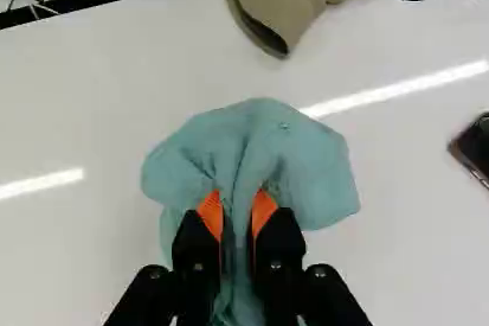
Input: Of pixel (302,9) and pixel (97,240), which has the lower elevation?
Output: pixel (97,240)
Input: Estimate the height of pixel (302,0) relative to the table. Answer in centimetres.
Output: 3.2
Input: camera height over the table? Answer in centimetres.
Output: 33.1
